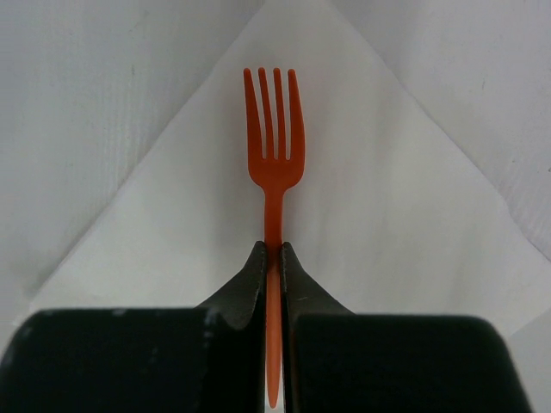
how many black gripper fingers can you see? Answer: two
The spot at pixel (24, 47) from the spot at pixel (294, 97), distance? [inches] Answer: The Euclidean distance from the spot at pixel (24, 47) to the spot at pixel (294, 97) measures 4.3 inches.
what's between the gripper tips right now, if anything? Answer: an orange fork
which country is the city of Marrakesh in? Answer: Marrakesh is in Morocco.
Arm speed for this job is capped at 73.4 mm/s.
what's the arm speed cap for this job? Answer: 73.4 mm/s
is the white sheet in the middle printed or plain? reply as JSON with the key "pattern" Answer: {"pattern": "plain"}
